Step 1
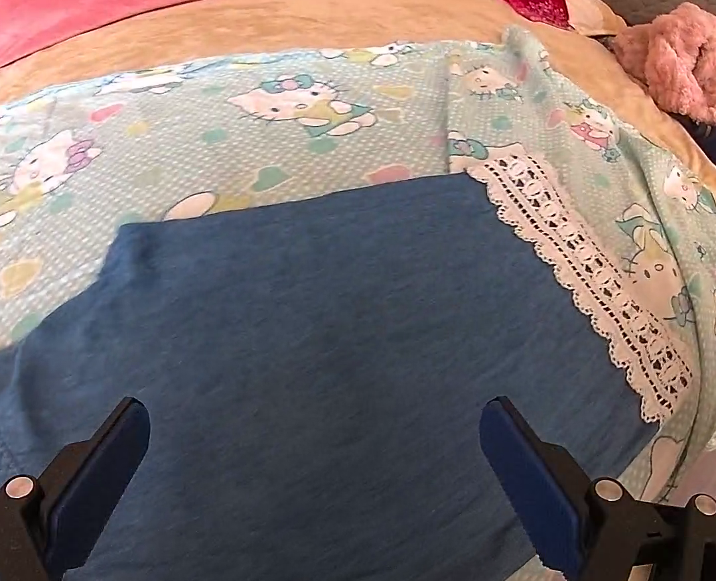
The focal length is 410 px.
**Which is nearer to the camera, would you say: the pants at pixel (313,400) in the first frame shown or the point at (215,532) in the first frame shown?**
the point at (215,532) in the first frame shown

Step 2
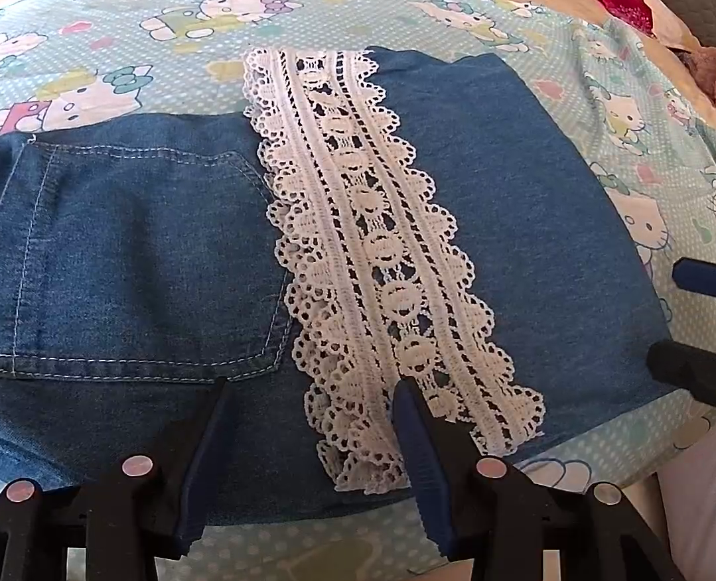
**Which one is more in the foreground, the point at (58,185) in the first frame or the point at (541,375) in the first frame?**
the point at (541,375) in the first frame

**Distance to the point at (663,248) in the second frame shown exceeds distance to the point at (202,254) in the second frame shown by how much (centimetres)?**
6.8 centimetres

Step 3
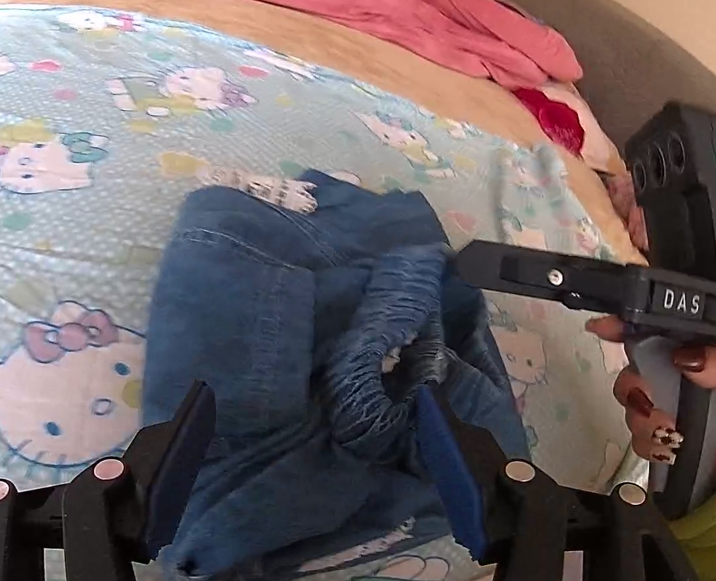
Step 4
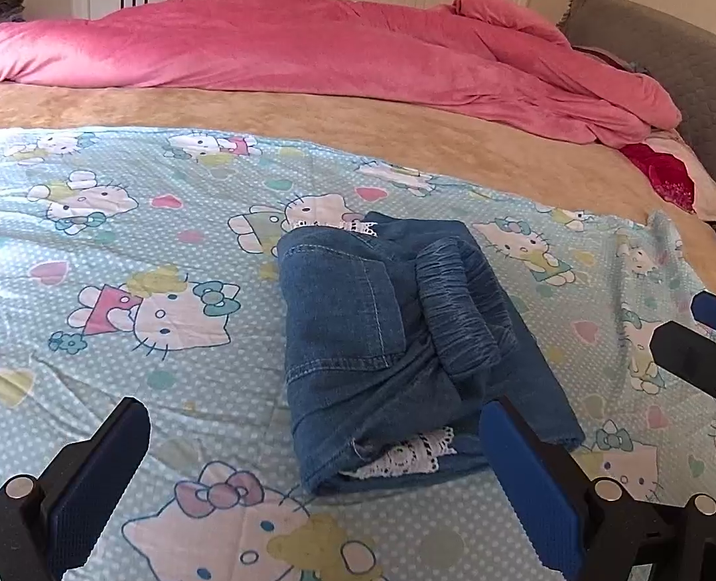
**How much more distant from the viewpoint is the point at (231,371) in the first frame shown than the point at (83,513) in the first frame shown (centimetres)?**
11.1 centimetres

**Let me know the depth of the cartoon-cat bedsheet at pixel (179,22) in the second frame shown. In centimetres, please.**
25.4 centimetres

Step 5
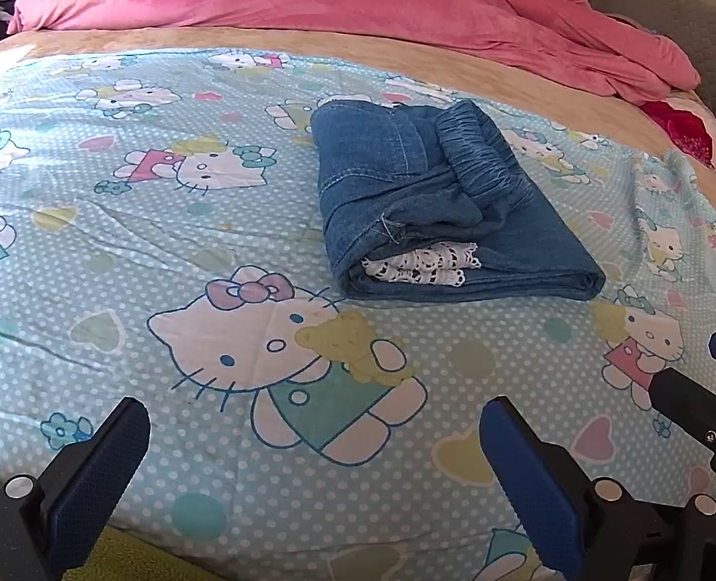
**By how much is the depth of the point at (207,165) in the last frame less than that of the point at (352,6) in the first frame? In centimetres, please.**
25.5 centimetres

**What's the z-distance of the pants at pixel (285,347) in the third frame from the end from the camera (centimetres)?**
15.7 centimetres

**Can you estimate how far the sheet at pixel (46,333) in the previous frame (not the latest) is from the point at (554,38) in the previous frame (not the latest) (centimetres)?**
128.6 centimetres

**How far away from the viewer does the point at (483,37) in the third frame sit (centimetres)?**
94.2 centimetres

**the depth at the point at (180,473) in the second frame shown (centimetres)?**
7.1 centimetres

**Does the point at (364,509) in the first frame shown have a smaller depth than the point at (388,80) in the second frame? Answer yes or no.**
yes

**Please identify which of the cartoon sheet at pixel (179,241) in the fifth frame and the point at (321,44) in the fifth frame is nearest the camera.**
the cartoon sheet at pixel (179,241) in the fifth frame

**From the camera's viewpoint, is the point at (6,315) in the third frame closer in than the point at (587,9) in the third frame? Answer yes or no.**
yes

